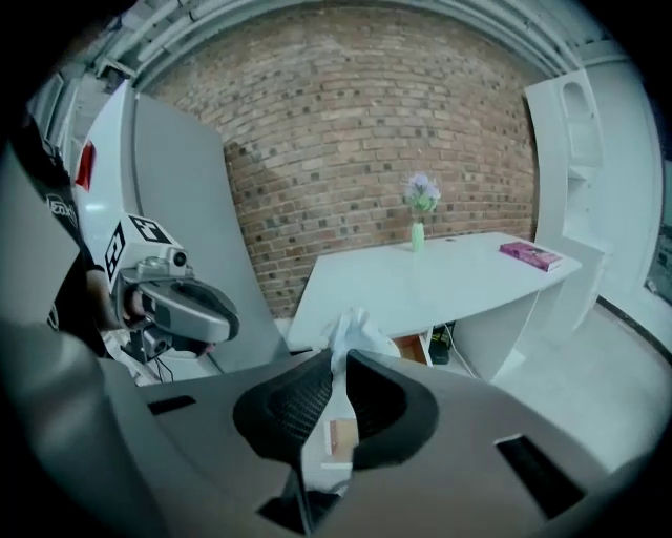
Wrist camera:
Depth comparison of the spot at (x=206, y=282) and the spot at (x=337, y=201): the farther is the spot at (x=337, y=201).
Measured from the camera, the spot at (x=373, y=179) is 29.9 inches away.
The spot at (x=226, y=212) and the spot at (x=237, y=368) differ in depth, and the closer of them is the spot at (x=237, y=368).
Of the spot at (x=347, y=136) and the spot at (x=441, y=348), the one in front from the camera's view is the spot at (x=347, y=136).
